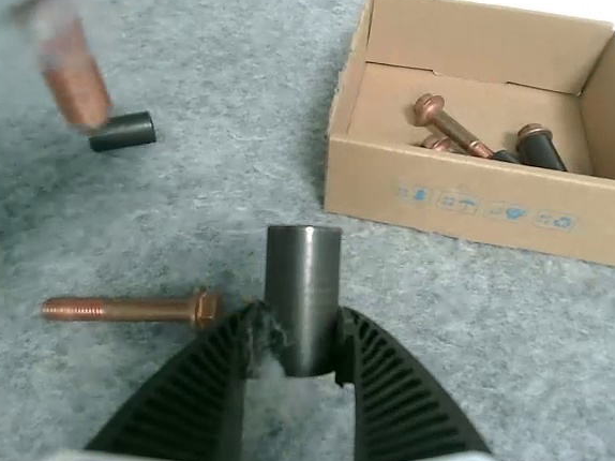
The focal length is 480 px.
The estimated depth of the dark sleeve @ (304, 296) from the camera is 12.3 cm.
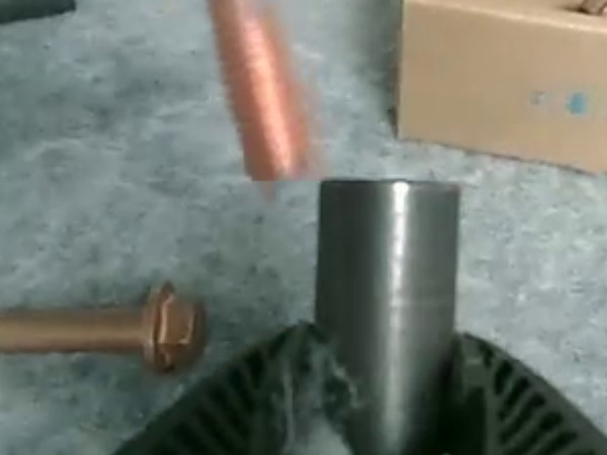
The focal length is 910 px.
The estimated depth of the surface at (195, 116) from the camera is 25.5 cm.
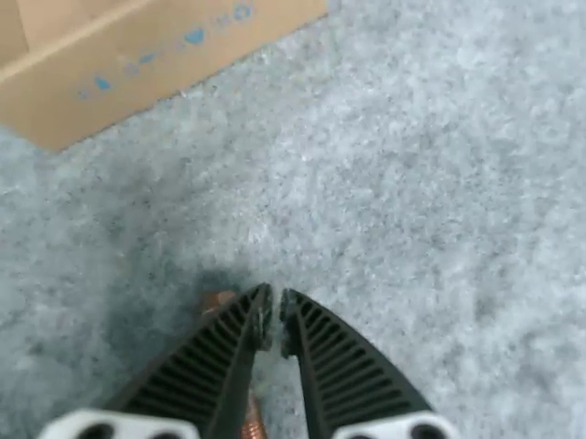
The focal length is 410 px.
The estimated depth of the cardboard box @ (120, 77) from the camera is 17.8 cm.
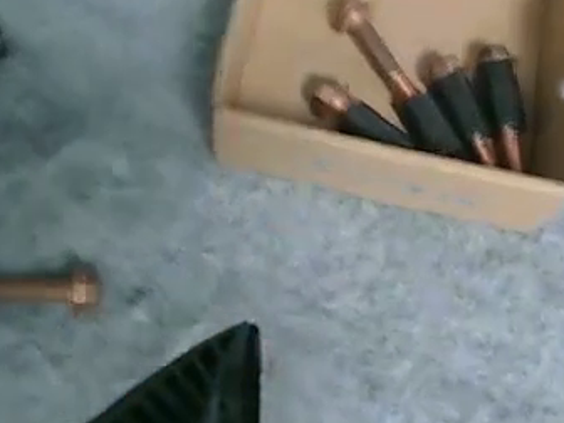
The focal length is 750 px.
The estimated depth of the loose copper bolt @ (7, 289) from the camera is 31.2 cm.
